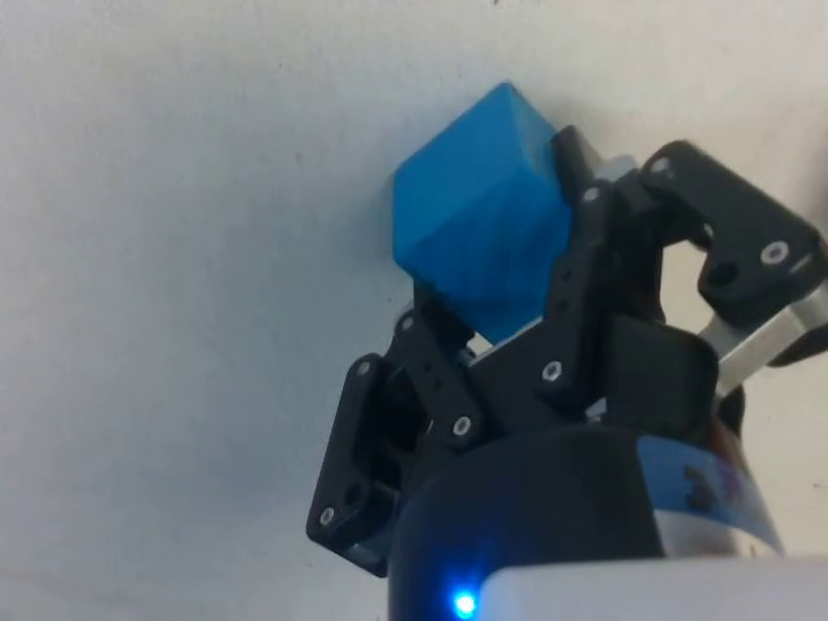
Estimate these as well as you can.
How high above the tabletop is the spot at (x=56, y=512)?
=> Roughly 0.0 inches
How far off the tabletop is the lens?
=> Roughly 9.1 inches
